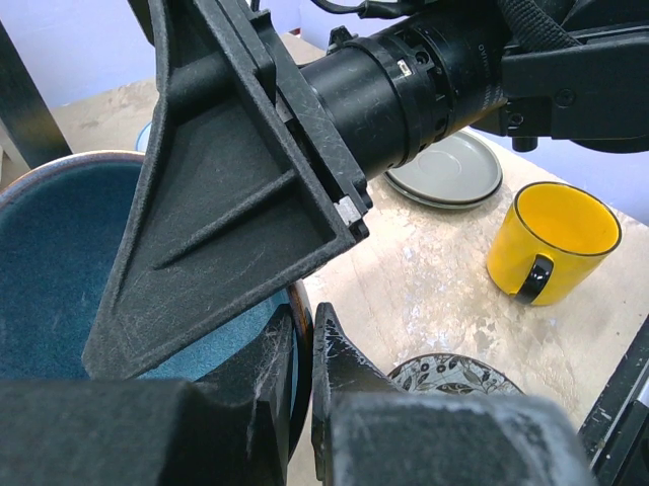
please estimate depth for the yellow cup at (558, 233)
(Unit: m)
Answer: 0.380 metres.
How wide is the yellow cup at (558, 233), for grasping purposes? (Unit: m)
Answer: 0.115 metres.
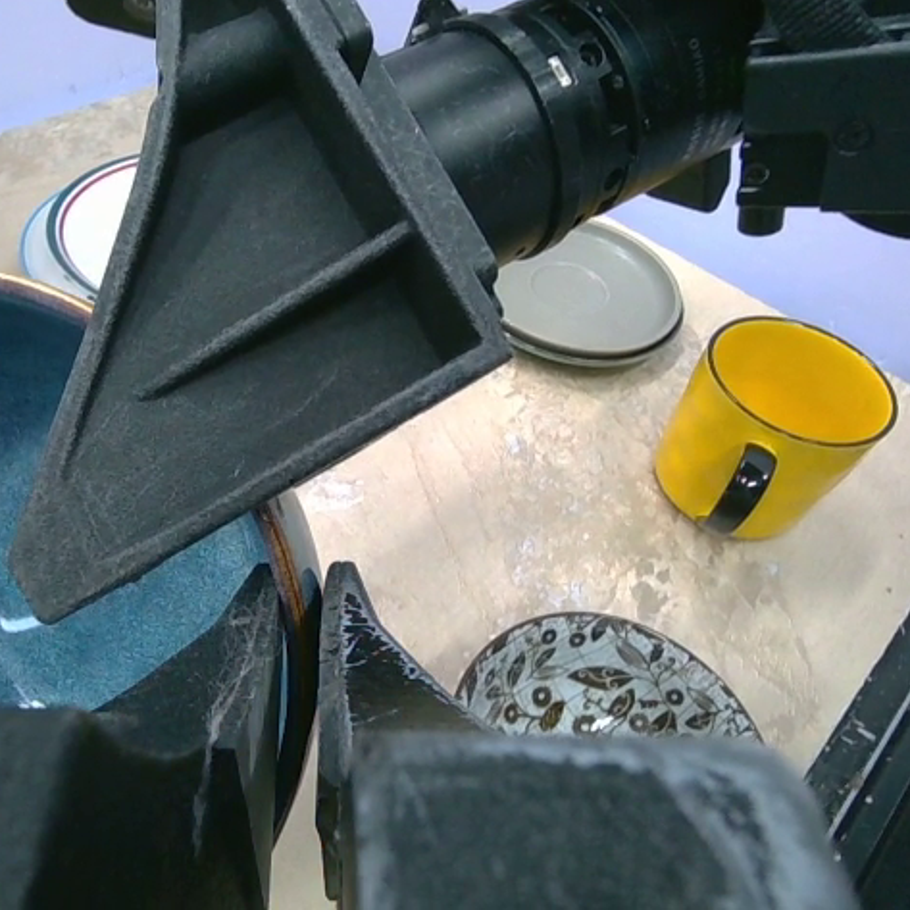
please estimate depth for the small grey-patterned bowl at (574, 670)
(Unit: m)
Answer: 0.314 metres.
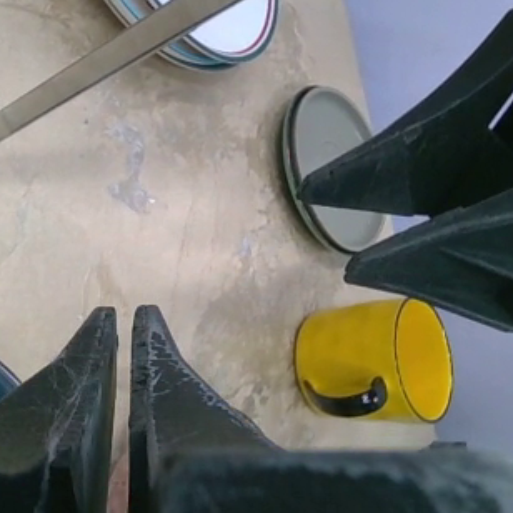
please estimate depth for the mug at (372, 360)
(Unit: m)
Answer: 0.433 metres.
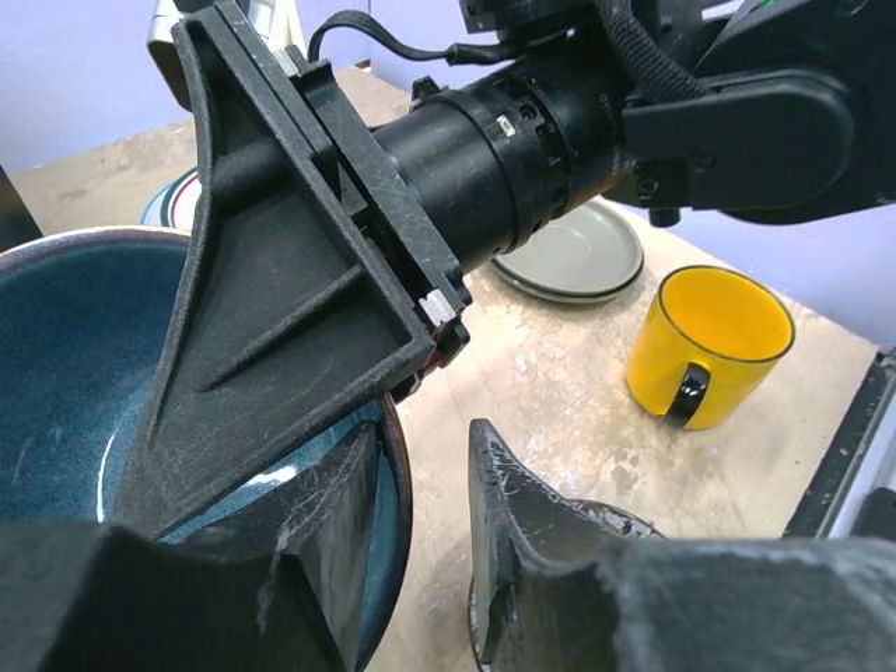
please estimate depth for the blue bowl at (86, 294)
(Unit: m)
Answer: 0.154 metres.
